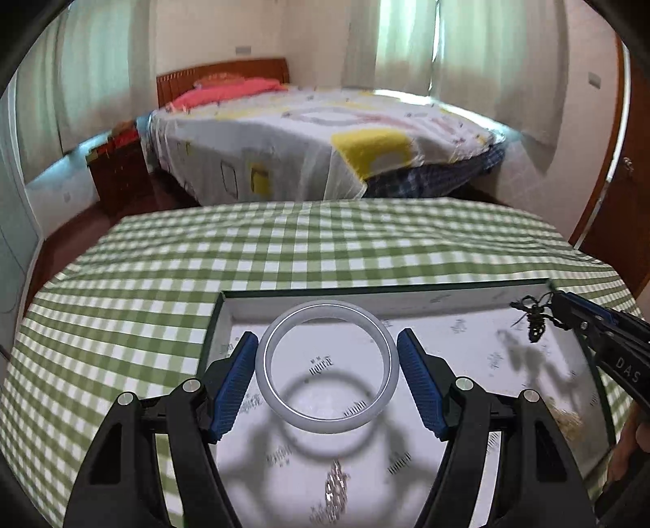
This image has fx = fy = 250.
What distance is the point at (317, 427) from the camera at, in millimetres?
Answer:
about 93 mm
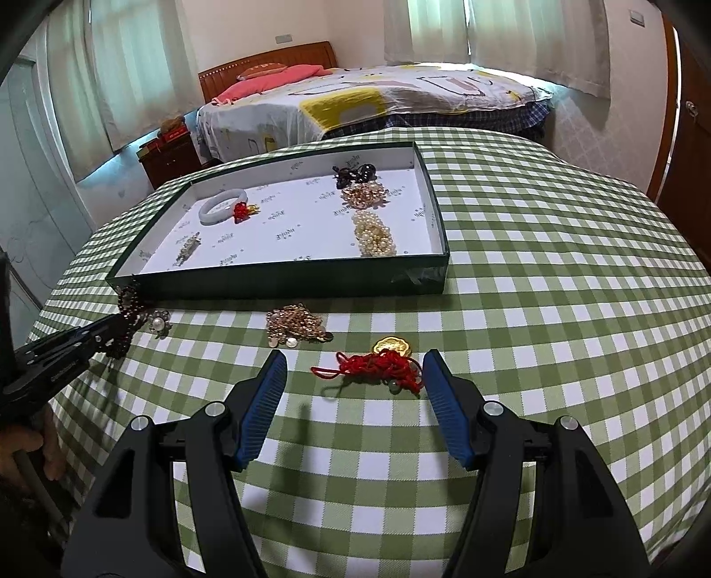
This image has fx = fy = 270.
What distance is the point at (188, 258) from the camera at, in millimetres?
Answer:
about 252 mm
